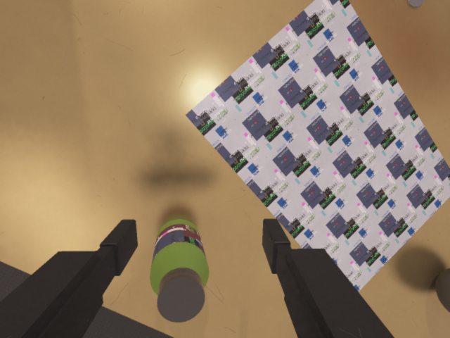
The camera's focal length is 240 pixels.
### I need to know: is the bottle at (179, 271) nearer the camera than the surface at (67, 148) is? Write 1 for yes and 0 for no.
1

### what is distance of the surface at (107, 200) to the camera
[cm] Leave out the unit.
22.7

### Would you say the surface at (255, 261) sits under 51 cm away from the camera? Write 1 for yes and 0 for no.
1

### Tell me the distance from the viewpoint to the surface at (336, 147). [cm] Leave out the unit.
27.1

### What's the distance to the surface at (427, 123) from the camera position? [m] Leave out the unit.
0.294

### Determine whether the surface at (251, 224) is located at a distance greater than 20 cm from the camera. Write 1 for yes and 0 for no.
1

